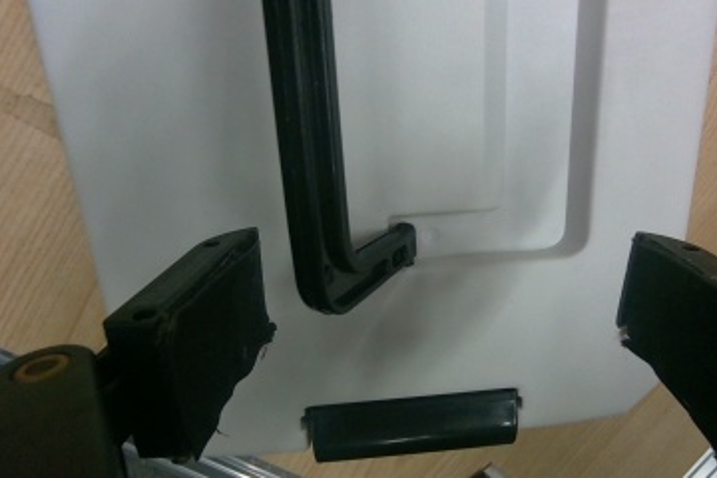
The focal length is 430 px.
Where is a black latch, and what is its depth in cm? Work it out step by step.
Pixel: (413, 425)
Edge pixels: (307, 435), (519, 416)
Apparent size = sqrt((519 - 307)^2 + (435 - 416)^2) = 213 px
True size: about 7.1 cm
Depth = focal length * true size / apparent size = 430 * 7.1 / 213 = 14.3 cm
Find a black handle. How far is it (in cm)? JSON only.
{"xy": [309, 180], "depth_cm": 8.1}
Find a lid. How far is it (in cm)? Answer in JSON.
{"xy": [536, 120], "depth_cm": 12.6}
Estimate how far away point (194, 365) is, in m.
0.068
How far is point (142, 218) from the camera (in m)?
0.122
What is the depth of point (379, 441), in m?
0.142
